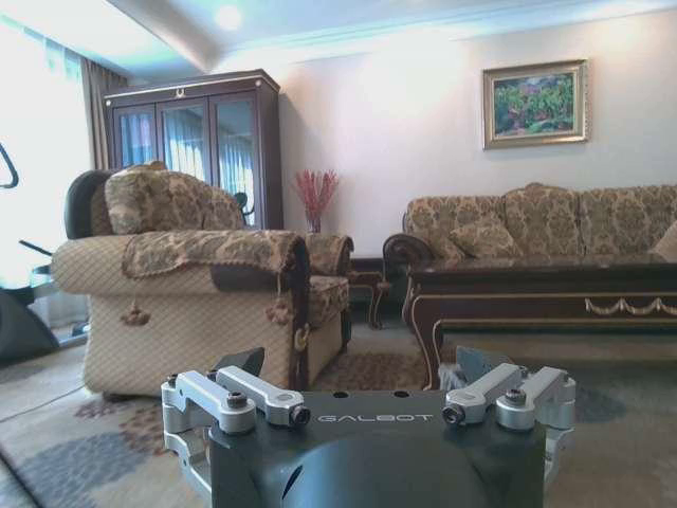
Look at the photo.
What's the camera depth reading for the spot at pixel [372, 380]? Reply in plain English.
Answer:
Looking through the camera, the spot at pixel [372, 380] is about 1.80 m away.
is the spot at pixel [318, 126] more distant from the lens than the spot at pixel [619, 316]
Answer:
Yes
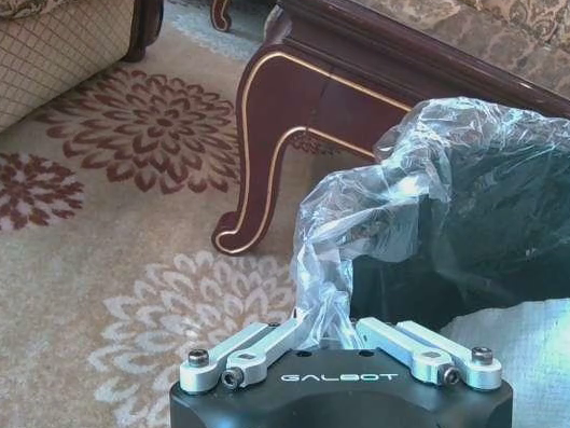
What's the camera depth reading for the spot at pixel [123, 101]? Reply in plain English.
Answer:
Looking through the camera, the spot at pixel [123, 101] is about 1.10 m away.
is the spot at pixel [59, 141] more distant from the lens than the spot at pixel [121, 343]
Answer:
Yes
